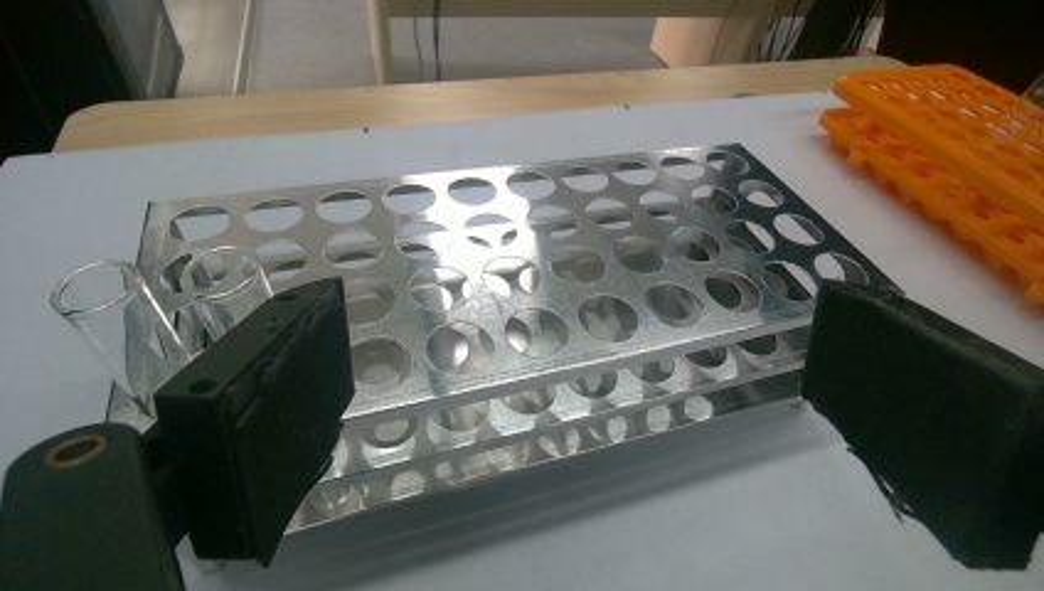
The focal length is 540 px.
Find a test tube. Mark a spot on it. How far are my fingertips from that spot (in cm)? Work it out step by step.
Where the fingertips would meet: pixel (567, 331), depth ≈ 11.4 cm
Test tube: pixel (227, 286), depth ≈ 15.7 cm
Forward = object depth - fingertip depth = 15.7 - 11.4 = 4.3 cm
Right of the fingertips ≈ -9.6 cm
Down from the fingertips ≈ -1.0 cm
Total distance = √(forward² + right² + down²) = √(4.3² + (-9.6)² + (-1.0)²) = 10.6 cm
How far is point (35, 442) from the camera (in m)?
0.195
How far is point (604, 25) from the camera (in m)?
2.316
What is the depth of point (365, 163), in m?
0.333
